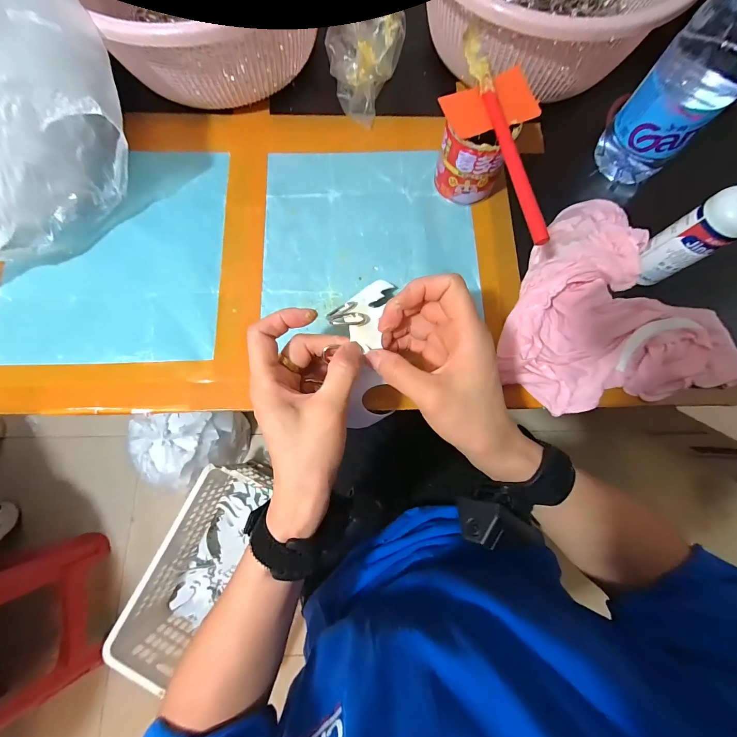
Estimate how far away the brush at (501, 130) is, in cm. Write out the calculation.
Edges: (466, 32), (541, 244)
True size across the line of sight ≈ 18.9 cm
Size in the image = √((541 − 466)² + (244 − 32)²) = 225 px
Focal length ≈ 320 px
Depth = focal length × true size / size in the image = 320 × 18.9 / 225 = 26.9 cm
